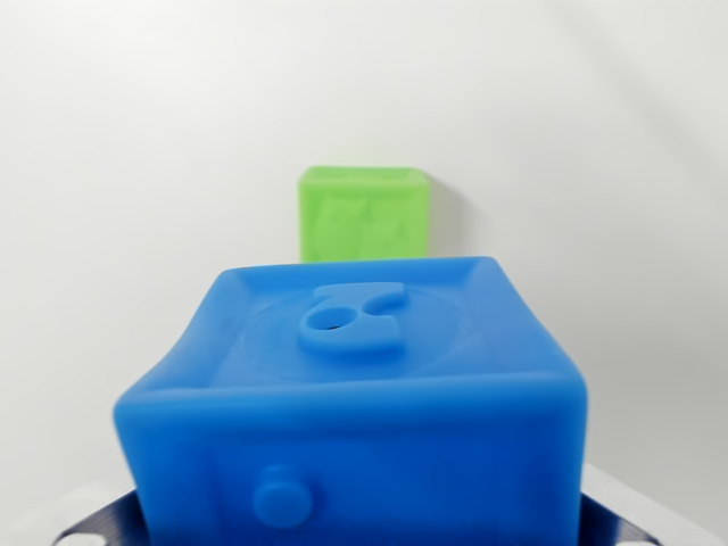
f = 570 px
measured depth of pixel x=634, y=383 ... 312mm
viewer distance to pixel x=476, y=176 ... 281mm
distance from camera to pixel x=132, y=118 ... 273mm
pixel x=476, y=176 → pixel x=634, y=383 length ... 143mm
